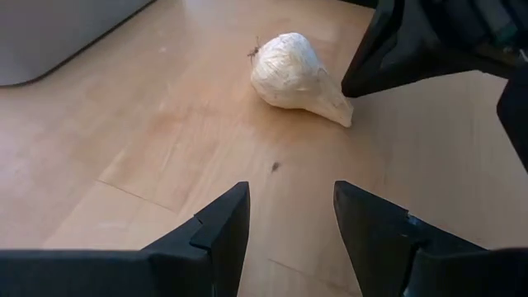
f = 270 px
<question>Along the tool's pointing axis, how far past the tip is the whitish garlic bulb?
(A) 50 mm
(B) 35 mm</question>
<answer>A</answer>
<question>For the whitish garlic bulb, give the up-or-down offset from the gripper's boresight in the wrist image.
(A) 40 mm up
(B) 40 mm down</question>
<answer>A</answer>
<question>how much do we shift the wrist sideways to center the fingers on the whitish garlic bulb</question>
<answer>5 mm right</answer>
